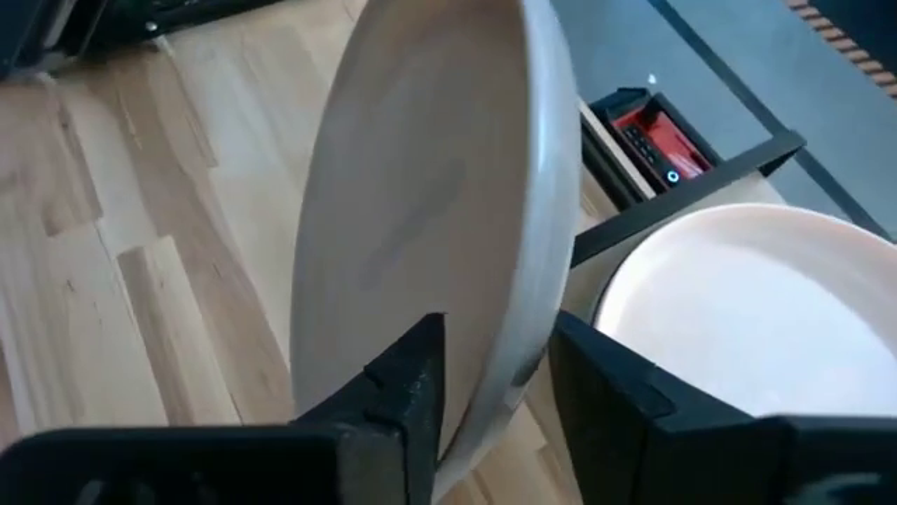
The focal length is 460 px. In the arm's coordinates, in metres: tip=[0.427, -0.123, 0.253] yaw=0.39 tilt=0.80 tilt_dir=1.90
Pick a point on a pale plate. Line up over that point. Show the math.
Pale plate: pixel (749, 299)
Spot straight below the gripper: (501, 331)
Error right in the picture ≈ 0.138 m
Error up in the picture ≈ 0.045 m
Picture right, in the arm's axes = (cos(yaw), sin(yaw)) = (cos(0.39), sin(0.39)) = (0.925, 0.380)
Picture up, in the arm's axes = (-sin(yaw), cos(yaw)) = (-0.380, 0.925)
Move = error right × picture right + error up × picture up = 0.138 × (0.925, 0.380) + 0.045 × (-0.380, 0.925) = (0.111, 0.094) m
Target = tip + move = (0.427, -0.123) + (0.111, 0.094) = (0.538, -0.029) m
Distance to move = √(0.111² + 0.094²) = 0.145 m
Lined up before the move (within 0.02 m)? 0.145 ≥ 0.02, so no
